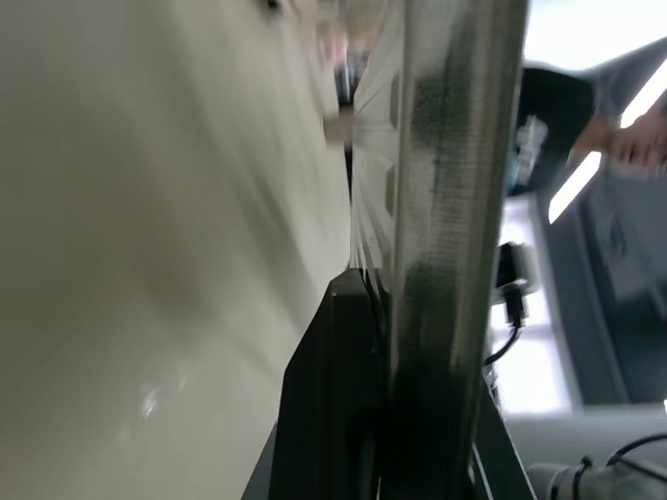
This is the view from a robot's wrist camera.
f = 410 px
Question: Which one is farther, camera-wise: the spot at pixel <646, 133> or the spot at pixel <239, 111>? Answer in JSON.
Answer: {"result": "spot at pixel <646, 133>"}

Question: Please identify which of the spot at pixel <588, 121> and the spot at pixel <366, 369> is nearest the camera. Answer in JSON.
Answer: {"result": "spot at pixel <366, 369>"}

Question: Now determine: the spot at pixel <264, 223> or the spot at pixel <304, 341>, which is farther from the camera? Answer in JSON.
Answer: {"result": "spot at pixel <264, 223>"}

Question: Depth to the spot at pixel <271, 260>, please. Use mm. Answer in JSON.
Answer: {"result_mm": 213}

Question: What's the 3D distance the spot at pixel <264, 223> to the spot at pixel <271, 260> (mm)? Answer in JSON.
Answer: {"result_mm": 20}

